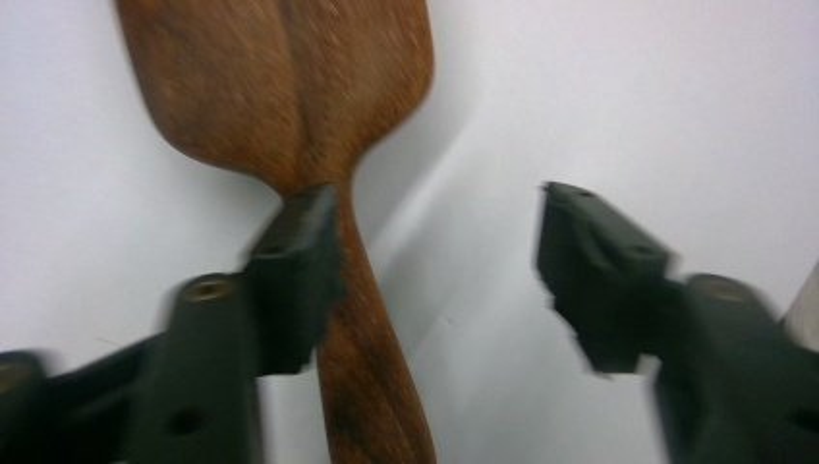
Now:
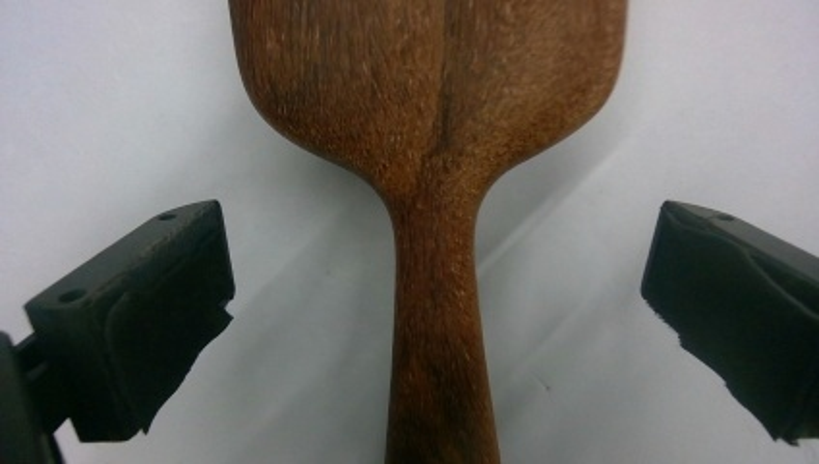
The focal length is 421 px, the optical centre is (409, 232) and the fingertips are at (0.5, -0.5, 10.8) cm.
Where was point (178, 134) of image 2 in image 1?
[111, 176]
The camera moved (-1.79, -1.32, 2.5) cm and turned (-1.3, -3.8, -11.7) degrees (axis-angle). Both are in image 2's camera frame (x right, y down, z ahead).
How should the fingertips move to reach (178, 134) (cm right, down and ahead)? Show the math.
Same point in image 1: (111, 176)
Lens distortion: small, but there's too little parallax to triangulate reliably
Depth by eye ≈ 12.1 cm
Right of the camera = (x - centre x) · depth / focal length = (178 - 409) · 12.1 / 421 = -6.6 cm
Down from the camera = (y - centre y) · depth / focal length = (134 - 232) · 12.1 / 421 = -2.8 cm
Offset = (right, down, depth) - fingertips = (-6.6, -2.8, 12.1) - (0.5, -0.5, 10.8) = (-7.1, -2.3, 1.3) cm
Between the fingers? no
